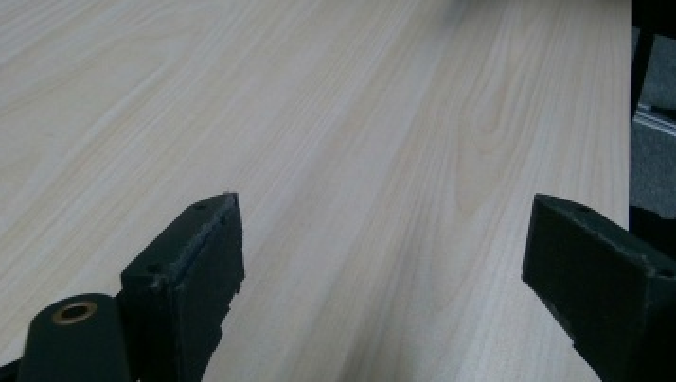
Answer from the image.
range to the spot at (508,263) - 0.161 metres
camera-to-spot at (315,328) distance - 0.141 metres
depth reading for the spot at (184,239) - 0.076 metres
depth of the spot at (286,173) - 0.176 metres
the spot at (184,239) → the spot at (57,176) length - 0.123 metres
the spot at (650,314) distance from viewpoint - 0.064 metres
